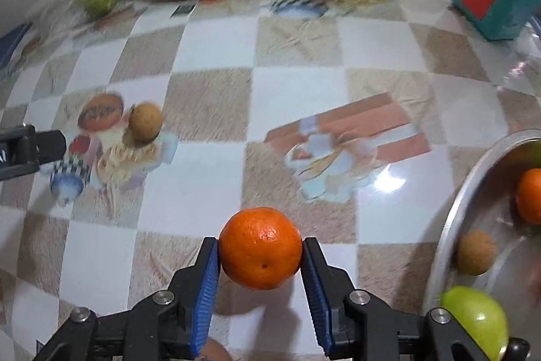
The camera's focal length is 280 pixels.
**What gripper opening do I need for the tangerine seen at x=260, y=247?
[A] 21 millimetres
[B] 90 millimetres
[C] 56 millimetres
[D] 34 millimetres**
D

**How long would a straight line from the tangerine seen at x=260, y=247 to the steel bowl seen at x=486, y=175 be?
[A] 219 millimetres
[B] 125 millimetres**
B

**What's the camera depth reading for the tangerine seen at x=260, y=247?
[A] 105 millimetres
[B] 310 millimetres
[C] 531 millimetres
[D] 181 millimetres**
A

